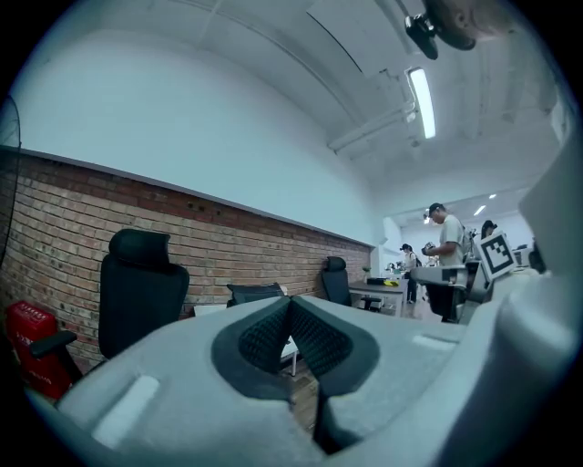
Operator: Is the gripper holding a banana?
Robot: No, there is no banana in the gripper.
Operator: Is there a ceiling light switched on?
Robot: Yes, it's on.
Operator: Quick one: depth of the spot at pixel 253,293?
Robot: 0.63 m
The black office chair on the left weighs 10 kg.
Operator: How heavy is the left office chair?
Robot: 10 kg
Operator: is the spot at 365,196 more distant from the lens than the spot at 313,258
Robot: yes
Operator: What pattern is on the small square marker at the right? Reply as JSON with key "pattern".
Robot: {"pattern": "black and white blocky squares"}
